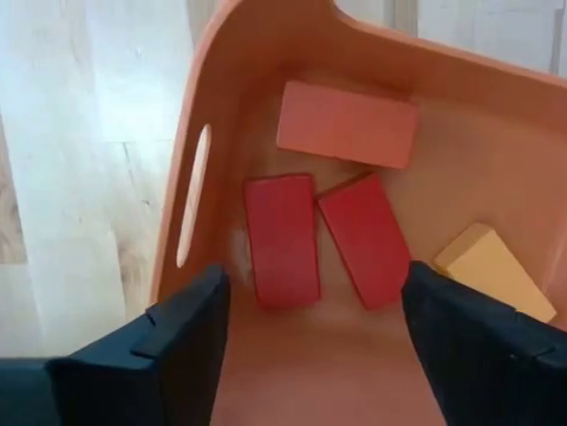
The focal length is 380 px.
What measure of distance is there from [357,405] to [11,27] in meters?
0.217

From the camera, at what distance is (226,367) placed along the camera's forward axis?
0.499 ft

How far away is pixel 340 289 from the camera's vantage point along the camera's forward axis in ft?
0.657

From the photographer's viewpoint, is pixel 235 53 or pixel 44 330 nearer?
pixel 235 53

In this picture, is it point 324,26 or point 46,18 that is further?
point 46,18

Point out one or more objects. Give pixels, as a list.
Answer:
- smooth salmon tray [252, 71]

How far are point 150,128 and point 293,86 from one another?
0.069 meters

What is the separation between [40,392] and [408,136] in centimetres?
17.0

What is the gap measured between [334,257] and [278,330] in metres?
0.046

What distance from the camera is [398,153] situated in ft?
0.582

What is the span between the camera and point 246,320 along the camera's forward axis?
0.187 metres

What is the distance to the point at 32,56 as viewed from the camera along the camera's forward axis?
16.6 cm

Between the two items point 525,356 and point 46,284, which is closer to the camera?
point 525,356

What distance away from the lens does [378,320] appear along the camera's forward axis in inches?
8.03

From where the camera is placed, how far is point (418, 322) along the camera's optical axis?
9.5cm

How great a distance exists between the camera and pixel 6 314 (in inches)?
7.38

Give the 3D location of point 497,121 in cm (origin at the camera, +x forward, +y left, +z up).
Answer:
(18.9, -10.6, 4.5)

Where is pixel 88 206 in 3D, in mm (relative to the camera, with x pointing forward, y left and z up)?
(181, 94, 3)
